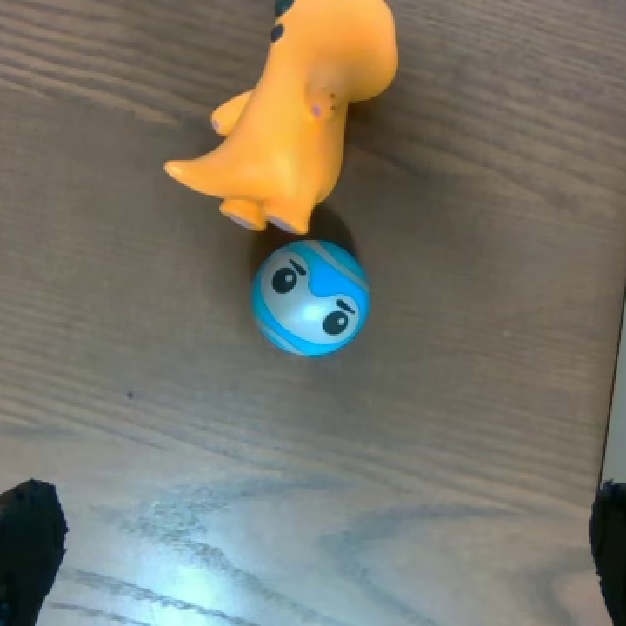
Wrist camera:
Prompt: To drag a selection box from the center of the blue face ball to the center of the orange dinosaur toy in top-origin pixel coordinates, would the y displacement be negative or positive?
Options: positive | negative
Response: negative

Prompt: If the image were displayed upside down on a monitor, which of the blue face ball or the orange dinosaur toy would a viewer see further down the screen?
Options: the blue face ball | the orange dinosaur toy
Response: the orange dinosaur toy

